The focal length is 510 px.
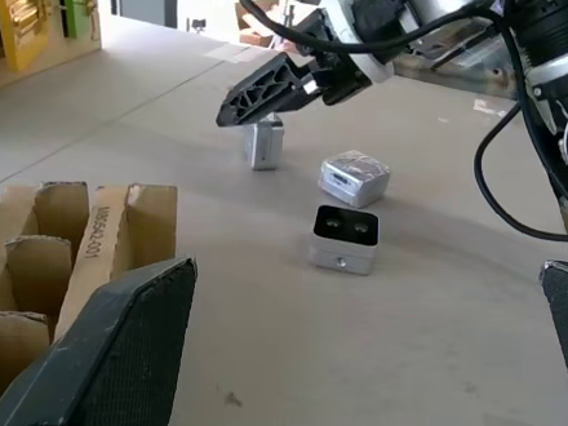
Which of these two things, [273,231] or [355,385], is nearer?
[355,385]

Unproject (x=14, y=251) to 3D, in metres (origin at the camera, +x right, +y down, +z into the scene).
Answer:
(-0.109, 0.016, 0.211)

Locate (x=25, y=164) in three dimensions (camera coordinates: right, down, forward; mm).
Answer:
(-186, -34, 378)

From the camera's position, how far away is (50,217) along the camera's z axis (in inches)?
9.82

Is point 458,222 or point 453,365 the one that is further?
point 458,222

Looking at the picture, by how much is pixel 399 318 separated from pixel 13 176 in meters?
0.277

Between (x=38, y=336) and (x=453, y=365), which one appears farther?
(x=453, y=365)

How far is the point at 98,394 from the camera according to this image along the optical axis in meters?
0.063

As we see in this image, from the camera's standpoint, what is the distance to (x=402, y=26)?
30.3cm

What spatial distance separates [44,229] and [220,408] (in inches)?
4.77

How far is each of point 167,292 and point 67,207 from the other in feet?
0.607

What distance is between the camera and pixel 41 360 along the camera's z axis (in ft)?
0.216

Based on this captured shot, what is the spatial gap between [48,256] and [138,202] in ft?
0.160

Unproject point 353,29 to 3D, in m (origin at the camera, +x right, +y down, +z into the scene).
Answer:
(0.042, -0.111, 0.311)

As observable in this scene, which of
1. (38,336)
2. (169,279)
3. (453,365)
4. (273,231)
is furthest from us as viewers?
(273,231)

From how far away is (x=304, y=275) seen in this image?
295mm

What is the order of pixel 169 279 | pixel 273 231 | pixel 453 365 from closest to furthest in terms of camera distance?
pixel 169 279 → pixel 453 365 → pixel 273 231

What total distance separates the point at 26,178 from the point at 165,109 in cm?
17.2

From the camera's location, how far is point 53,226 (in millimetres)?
251

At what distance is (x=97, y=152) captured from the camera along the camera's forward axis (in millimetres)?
403

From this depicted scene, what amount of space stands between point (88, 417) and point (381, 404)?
181 mm

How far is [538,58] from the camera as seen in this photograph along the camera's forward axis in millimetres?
294

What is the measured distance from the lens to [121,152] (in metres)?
0.407
